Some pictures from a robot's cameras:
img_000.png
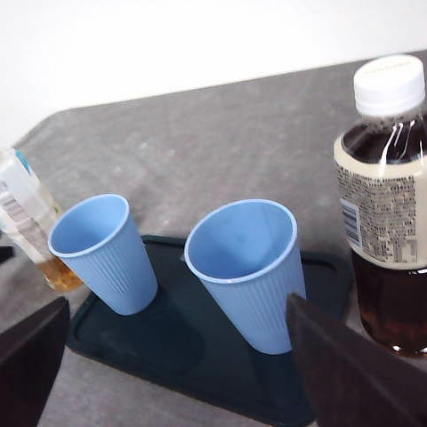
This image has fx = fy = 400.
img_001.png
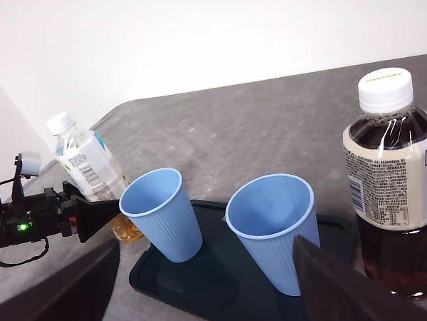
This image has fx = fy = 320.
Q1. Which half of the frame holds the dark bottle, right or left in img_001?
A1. Right.

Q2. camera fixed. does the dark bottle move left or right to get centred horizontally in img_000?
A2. Left.

